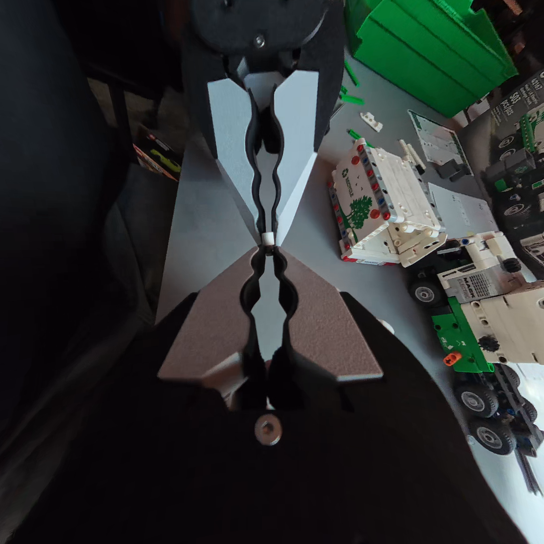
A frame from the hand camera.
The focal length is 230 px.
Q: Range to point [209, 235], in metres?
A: 0.184 m
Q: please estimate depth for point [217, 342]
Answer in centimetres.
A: 7.4 cm
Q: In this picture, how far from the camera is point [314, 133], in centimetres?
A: 13.3 cm
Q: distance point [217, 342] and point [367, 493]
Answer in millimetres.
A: 51 mm
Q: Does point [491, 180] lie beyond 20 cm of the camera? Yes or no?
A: yes
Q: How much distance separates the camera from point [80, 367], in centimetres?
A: 21.5 cm
